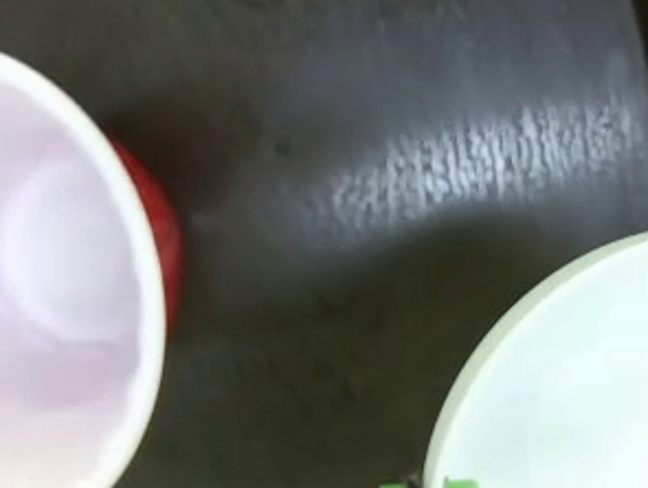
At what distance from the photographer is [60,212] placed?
0.797 ft

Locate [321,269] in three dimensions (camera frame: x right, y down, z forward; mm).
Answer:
(-1, 8, 247)

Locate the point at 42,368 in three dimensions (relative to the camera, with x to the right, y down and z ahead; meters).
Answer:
(-0.087, 0.038, 0.234)

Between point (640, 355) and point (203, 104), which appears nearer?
point (640, 355)

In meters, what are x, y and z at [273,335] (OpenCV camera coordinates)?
(-0.016, 0.029, 0.249)

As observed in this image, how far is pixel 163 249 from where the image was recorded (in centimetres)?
23.3

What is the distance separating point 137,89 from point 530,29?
12.4 cm

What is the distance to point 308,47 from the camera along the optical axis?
238 mm

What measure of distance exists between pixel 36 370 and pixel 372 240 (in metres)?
0.111

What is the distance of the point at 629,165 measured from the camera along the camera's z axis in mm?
246

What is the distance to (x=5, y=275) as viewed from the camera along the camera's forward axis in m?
0.244

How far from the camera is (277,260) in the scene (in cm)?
24.6

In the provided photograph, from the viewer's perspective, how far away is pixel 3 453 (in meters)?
0.183

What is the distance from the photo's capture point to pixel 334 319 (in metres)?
0.249

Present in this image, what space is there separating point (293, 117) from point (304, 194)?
2.4 cm

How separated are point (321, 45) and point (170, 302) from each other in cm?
9.1

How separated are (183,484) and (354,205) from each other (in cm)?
10.8

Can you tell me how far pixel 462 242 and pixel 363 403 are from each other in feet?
0.198

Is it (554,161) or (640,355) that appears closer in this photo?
(640,355)

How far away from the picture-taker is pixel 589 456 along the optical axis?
165mm

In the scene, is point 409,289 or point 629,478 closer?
point 629,478
